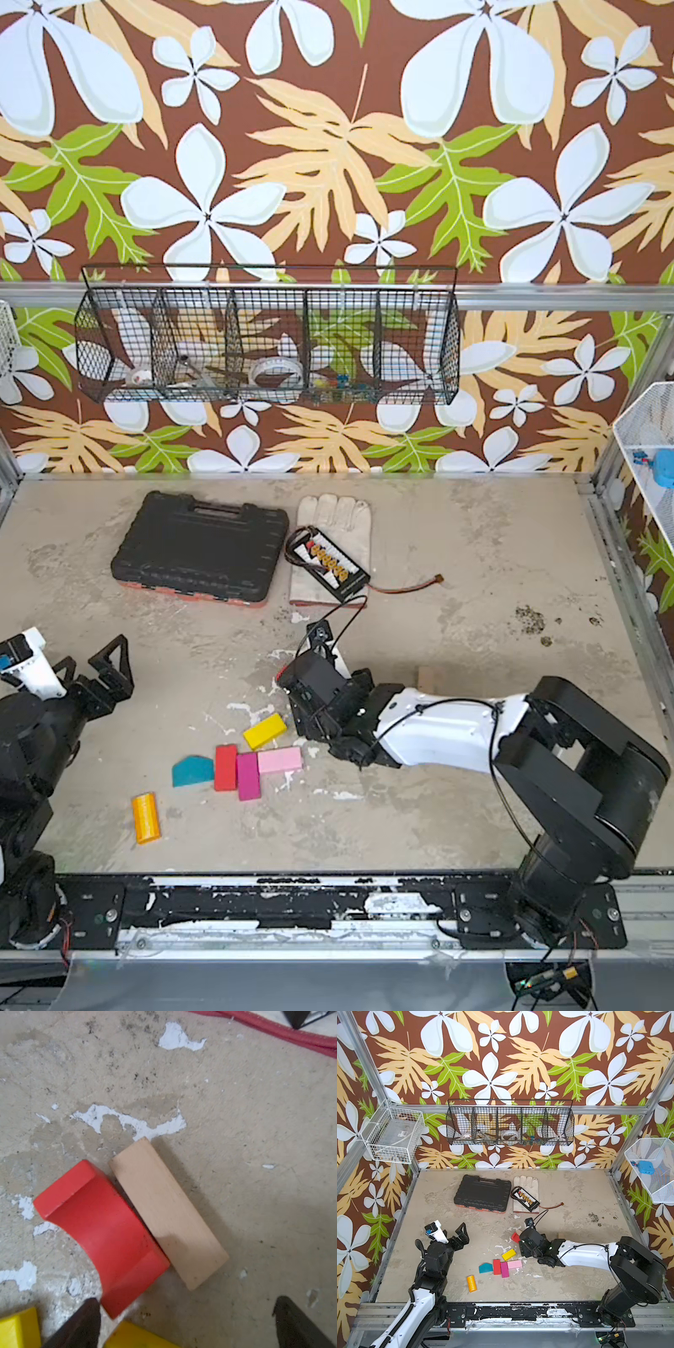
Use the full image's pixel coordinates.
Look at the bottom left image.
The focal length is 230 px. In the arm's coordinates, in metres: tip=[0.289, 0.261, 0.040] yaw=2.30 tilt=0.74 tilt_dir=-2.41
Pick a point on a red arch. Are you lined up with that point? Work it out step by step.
Red arch: at (103, 1235)
Where the gripper would land if it went straight down: (183, 1297)
Error right in the picture ≈ -0.041 m
Error up in the picture ≈ 0.030 m
Picture right, in the arm's axes = (cos(yaw), sin(yaw)) = (cos(2.30), sin(2.30)) = (-0.666, 0.746)
Picture up, in the arm's axes = (-sin(yaw), cos(yaw)) = (-0.746, -0.666)
Move = error right × picture right + error up × picture up = -0.041 × (-0.666, 0.746) + 0.030 × (-0.746, -0.666) = (0.005, -0.051) m
Goal = tip + move = (0.289, 0.261) + (0.005, -0.051) = (0.294, 0.210) m
Length of the move = √(0.005² + (-0.051)²) = 0.051 m
Lined up (within 0.02 m)? 0.051 ≥ 0.02, so no
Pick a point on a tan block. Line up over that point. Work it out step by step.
Tan block: at (167, 1213)
Where the gripper would land if it went straight down: (183, 1297)
Error right in the picture ≈ -0.009 m
Error up in the picture ≈ 0.040 m
Picture right, in the arm's axes = (cos(yaw), sin(yaw)) = (cos(2.30), sin(2.30)) = (-0.666, 0.746)
Picture up, in the arm's axes = (-sin(yaw), cos(yaw)) = (-0.746, -0.666)
Move = error right × picture right + error up × picture up = -0.009 × (-0.666, 0.746) + 0.040 × (-0.746, -0.666) = (-0.024, -0.033) m
Goal = tip + move = (0.289, 0.261) + (-0.024, -0.033) = (0.265, 0.228) m
Length of the move = √((-0.024)² + (-0.033)²) = 0.041 m
Lined up before moving (within 0.02 m)? 0.041 ≥ 0.02, so no
